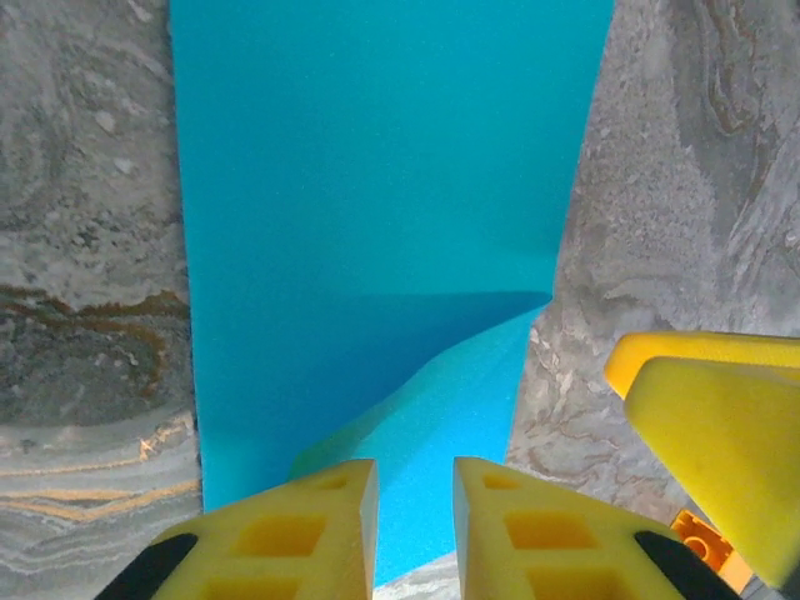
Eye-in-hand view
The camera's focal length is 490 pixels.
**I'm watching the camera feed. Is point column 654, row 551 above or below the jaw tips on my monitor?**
below

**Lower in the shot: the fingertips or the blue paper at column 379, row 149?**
the fingertips

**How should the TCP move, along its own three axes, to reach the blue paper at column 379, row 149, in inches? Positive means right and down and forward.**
(-0.3, -2.2, 1.4)

